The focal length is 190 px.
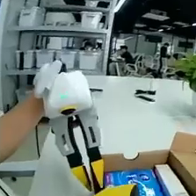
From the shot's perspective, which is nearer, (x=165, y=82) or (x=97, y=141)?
(x=97, y=141)

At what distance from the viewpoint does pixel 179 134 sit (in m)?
0.326

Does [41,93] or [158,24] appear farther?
[158,24]

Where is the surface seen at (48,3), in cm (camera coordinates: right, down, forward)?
(-112.0, -170.5, 317.8)

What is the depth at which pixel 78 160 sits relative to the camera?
0.290 meters

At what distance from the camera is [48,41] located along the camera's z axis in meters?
4.929

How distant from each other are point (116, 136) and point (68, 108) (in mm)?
362

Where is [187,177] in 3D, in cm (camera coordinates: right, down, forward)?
(13.4, 13.1, 25.1)

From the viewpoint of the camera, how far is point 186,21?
15.591 ft

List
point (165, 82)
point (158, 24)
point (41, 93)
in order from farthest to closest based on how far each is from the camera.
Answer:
point (158, 24), point (165, 82), point (41, 93)

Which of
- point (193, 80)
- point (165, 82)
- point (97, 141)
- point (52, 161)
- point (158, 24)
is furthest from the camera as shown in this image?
point (158, 24)

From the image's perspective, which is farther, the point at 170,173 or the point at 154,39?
the point at 154,39

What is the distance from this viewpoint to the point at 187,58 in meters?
0.742

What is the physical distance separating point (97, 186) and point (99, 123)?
0.418 meters

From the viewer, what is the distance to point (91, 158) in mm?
291

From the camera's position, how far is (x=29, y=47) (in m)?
3.132

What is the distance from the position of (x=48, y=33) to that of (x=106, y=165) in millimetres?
2828

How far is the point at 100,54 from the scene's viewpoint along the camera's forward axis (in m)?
2.512

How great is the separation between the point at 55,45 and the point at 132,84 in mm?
3966

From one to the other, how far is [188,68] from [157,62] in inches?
194.07

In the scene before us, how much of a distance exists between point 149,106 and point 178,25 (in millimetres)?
5066

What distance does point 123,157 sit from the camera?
319 millimetres

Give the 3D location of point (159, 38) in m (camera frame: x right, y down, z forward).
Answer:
(1.785, -1.860, 5.273)
